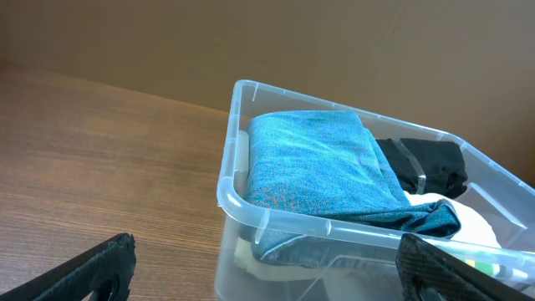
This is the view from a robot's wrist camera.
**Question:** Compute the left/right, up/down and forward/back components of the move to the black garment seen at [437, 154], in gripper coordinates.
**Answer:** Right: 24.9 cm, down: 10.7 cm, forward: 28.4 cm.

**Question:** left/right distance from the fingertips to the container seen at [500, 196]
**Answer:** Right: 31.3 cm.

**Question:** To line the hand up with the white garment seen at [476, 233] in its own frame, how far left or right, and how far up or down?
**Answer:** Right: 24.2 cm, down: 15.0 cm.

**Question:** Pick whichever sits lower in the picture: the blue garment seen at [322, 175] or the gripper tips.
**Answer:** The gripper tips.

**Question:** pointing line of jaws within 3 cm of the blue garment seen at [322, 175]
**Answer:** No.

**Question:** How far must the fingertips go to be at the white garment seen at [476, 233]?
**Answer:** ~33.0 cm.

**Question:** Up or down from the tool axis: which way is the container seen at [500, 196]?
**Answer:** Down.

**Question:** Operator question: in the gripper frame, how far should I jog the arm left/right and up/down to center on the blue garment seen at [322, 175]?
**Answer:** Right: 5.2 cm, down: 6.3 cm.

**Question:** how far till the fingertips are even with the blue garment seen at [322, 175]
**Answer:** ~15.3 cm.

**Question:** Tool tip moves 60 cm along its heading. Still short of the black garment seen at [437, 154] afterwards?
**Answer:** No.

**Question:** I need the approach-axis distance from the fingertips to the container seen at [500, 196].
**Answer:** ~22.8 cm.

